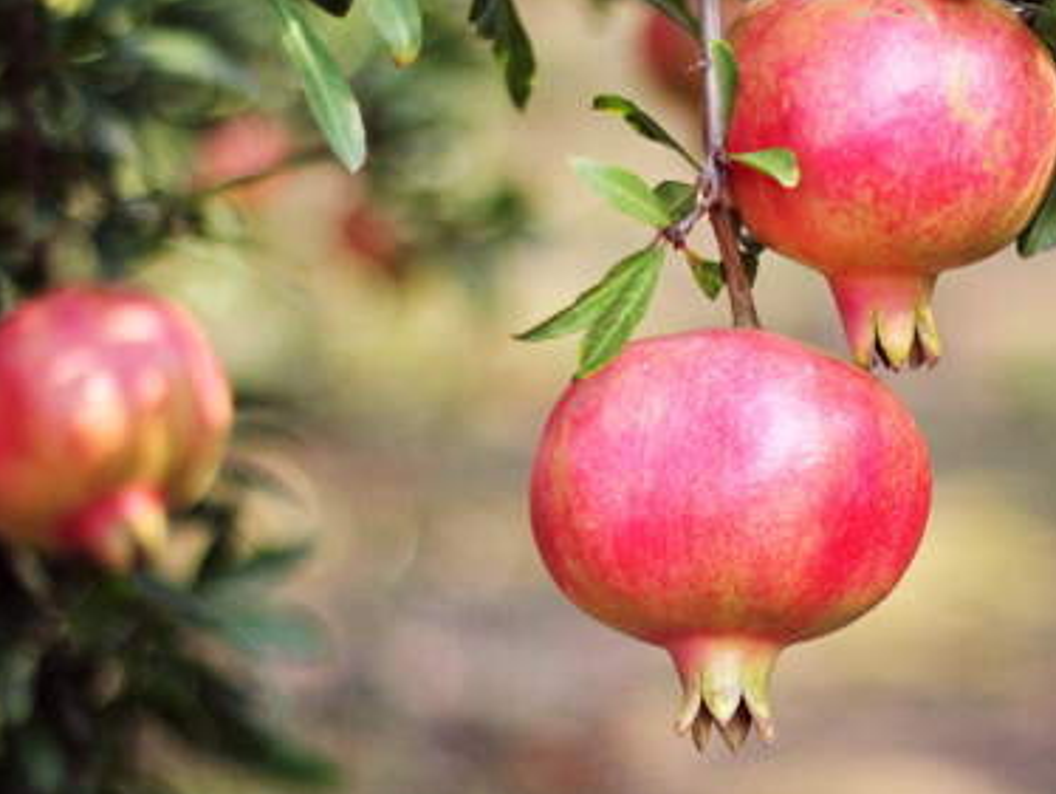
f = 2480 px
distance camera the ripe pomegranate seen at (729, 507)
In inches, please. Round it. about 18 in
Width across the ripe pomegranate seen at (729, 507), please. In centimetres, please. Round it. about 8 cm
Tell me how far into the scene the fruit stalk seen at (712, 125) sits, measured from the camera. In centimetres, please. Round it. about 48 cm
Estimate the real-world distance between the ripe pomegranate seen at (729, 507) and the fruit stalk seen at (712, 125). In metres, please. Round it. about 0.07 m
